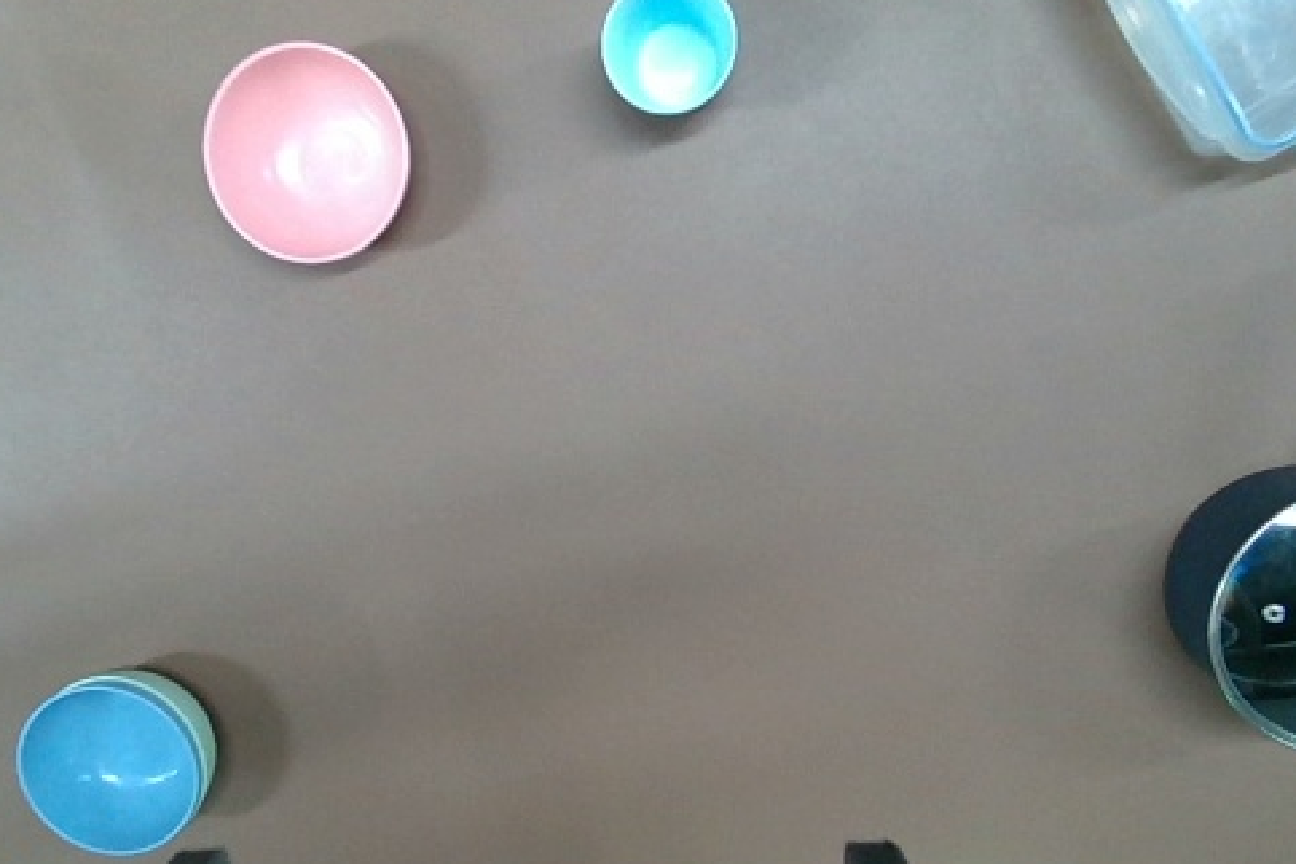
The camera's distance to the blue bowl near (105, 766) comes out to thirty-one inches.
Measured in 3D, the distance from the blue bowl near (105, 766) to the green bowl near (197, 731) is three inches.
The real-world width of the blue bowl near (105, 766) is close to six inches.
